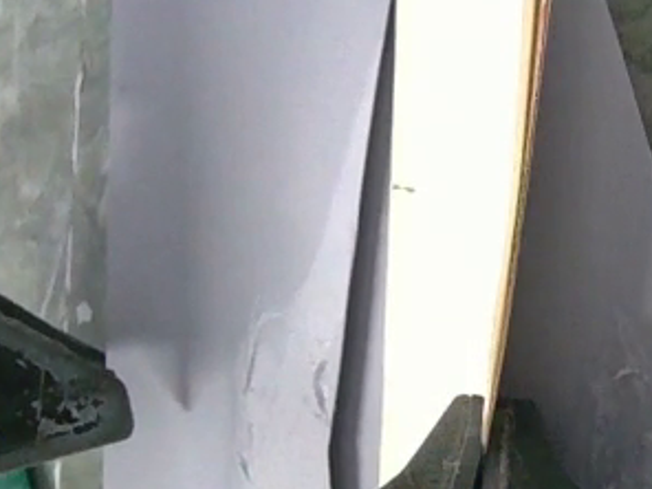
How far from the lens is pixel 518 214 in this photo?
5.55 inches

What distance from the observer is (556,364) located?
0.468 feet

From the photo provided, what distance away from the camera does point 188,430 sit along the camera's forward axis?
226mm

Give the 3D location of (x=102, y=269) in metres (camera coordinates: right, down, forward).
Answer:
(-0.054, 0.007, 0.256)

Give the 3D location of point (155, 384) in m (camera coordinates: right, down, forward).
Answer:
(-0.039, 0.033, 0.236)

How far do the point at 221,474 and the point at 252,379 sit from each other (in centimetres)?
2.5

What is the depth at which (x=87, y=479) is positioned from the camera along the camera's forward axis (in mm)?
262

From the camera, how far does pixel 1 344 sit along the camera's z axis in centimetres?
20.5

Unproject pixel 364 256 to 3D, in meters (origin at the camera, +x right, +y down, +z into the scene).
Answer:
(0.008, 0.002, 0.179)

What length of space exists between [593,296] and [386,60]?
63 millimetres

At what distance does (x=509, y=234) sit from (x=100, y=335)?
0.144 m

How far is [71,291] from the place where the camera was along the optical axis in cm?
26.8

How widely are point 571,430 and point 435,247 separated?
1.55 inches

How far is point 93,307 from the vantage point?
26.0 cm

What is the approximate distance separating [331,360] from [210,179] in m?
0.056

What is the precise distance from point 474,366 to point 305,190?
0.060 meters

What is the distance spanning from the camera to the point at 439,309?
6.30 inches

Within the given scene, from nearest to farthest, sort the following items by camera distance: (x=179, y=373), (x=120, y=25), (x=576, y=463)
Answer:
(x=576, y=463)
(x=179, y=373)
(x=120, y=25)

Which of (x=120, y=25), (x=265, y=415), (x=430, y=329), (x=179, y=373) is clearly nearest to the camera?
(x=430, y=329)

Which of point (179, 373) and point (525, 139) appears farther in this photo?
point (179, 373)

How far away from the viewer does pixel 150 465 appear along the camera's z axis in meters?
0.238

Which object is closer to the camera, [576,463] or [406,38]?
[576,463]

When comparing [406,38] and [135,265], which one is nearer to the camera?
[406,38]
